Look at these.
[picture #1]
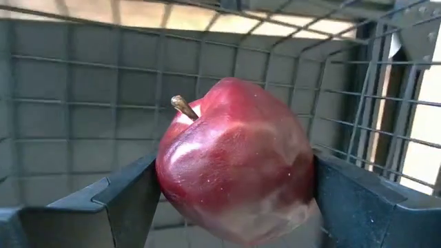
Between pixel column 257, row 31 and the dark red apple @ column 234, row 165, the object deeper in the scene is pixel column 257, row 31.
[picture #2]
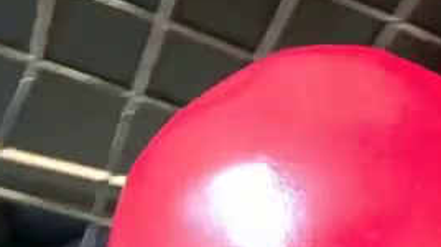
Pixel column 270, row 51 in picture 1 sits 18.9 centimetres from the camera.
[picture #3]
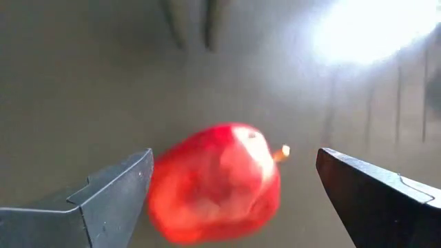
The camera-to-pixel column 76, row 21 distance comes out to 18.8 centimetres.
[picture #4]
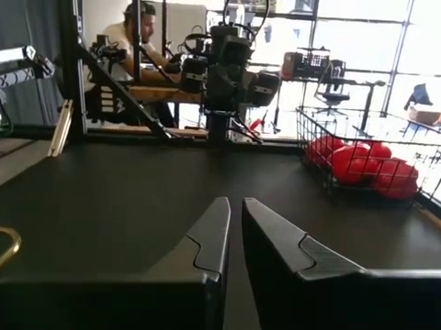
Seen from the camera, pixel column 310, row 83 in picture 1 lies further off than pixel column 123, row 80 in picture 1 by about 4.9 centimetres.
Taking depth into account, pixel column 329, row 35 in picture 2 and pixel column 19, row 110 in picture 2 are 10.5 centimetres apart.
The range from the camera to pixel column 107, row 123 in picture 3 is 18.1 centimetres.
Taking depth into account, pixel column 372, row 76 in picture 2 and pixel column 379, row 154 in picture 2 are 1.2 centimetres apart.
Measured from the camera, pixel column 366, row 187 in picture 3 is 7.6 centimetres away.
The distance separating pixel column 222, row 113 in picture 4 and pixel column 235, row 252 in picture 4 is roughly 42.7 centimetres.
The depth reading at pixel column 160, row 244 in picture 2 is 6.6 centimetres.
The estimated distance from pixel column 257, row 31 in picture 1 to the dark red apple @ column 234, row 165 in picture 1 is 14.1 centimetres.
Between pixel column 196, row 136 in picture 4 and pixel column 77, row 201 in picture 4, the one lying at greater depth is pixel column 196, row 136 in picture 4.
